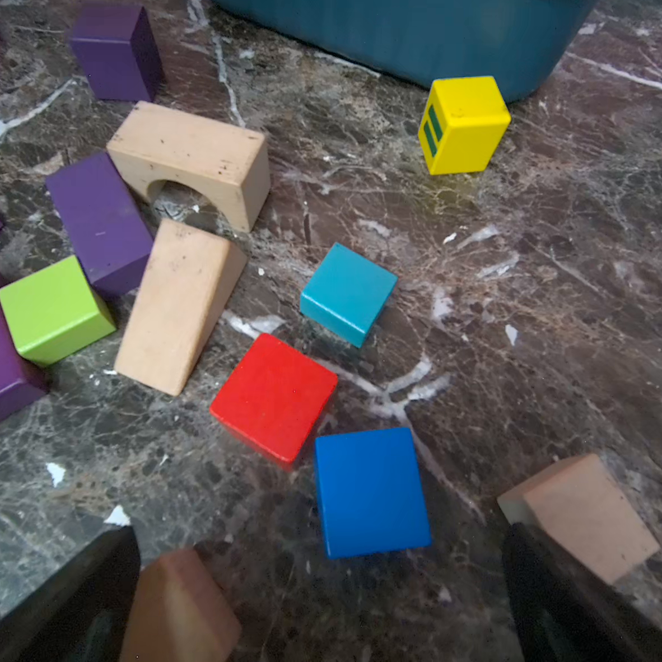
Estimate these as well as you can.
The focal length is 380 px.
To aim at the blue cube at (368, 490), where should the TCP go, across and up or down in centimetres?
right: 1.5 cm; up: 0.4 cm

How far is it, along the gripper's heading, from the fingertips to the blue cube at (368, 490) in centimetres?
1.4 cm

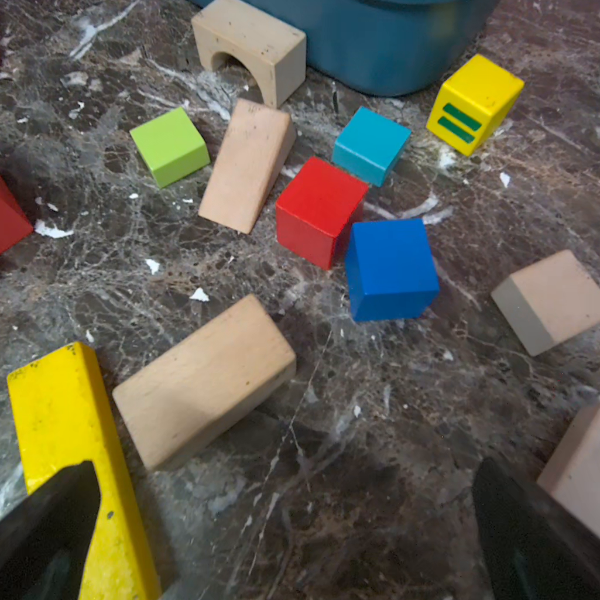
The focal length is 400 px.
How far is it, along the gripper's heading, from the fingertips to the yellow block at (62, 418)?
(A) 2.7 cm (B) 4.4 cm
(B)

